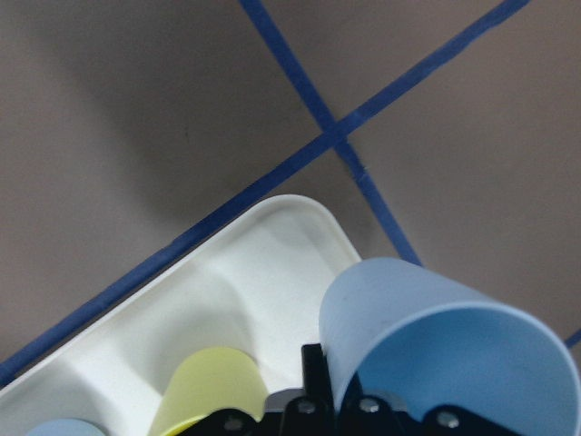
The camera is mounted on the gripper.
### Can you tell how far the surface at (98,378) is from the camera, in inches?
10.0 inches

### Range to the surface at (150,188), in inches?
9.5 inches

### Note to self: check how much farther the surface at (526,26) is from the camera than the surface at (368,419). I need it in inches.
6.1 inches

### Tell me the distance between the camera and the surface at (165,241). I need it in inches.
9.8 inches

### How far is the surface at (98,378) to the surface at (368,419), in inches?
8.1 inches

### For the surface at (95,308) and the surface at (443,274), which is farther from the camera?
the surface at (443,274)

